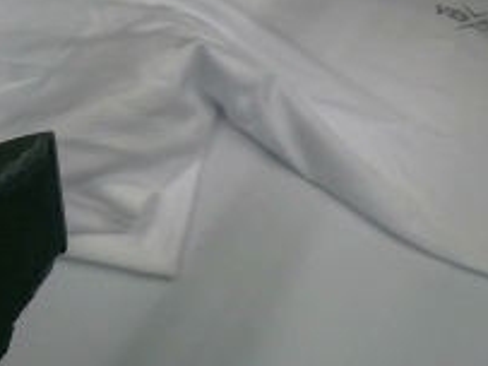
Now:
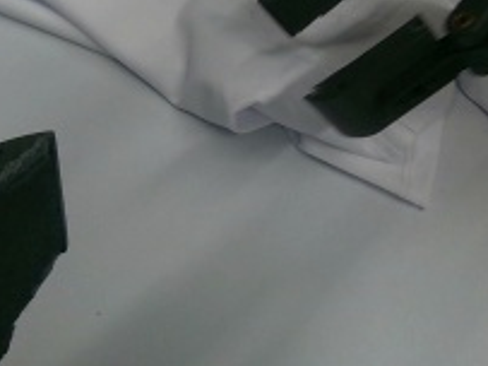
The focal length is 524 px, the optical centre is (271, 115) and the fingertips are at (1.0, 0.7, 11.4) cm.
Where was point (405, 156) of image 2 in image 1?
[142, 221]
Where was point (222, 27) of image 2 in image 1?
out of view
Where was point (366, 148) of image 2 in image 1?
[93, 223]
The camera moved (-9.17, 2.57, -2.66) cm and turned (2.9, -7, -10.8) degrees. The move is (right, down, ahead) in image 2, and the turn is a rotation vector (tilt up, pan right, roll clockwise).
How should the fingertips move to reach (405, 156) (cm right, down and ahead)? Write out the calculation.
Same point in image 1: (142, 221)
Lens distortion: small
Without the rotation = (142, 221) rotated by (-2.9, 7, 10.8) degrees = (187, 226)
Disparity in x = 187 - 405 = -218 px
Pixels from centre = 187 - 271 = -84 px
Depth = (focal length * move right - pixels from centre * move ahead) / disparity = (524 * (-9.17) - (-84) * (-2.66)) / (-218) = (-4805.08 - 223.44) / (-218) = -5028.52 / (-218) = 23.1 cm
Right of the camera = (x - centre x) * depth / focal length = (405 - 271) * 23.1 / 524 = 5.9 cm
Down from the camera = (y - centre y) * depth / focal length = (156 - 115) * 23.1 / 524 = 1.8 cm
Offset = (right, down, depth) - fingertips = (5.9, 1.8, 23.1) - (1.0, 0.7, 11.4) = (4.9, 1.1, 11.7) cm
Would the fingertips close on that exact spot? no
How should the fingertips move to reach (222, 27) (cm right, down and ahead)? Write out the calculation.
Same point in image 1: out of view, so can't triangulate
Depth by eye ~ 23.0 cm
Right of the camera = (x - centre x) * depth / focal length = (222 - 271) * 23.0 / 524 = -2.2 cm
Down from the camera = (y - centre y) * depth / focal length = (27 - 115) * 23.0 / 524 = -3.9 cm
Offset = (right, down, depth) - fingertips = (-2.2, -3.9, 23.0) - (1.0, 0.7, 11.4) = (-3.2, -4.6, 11.6) cm
Would the fingertips close on that exact spot? no
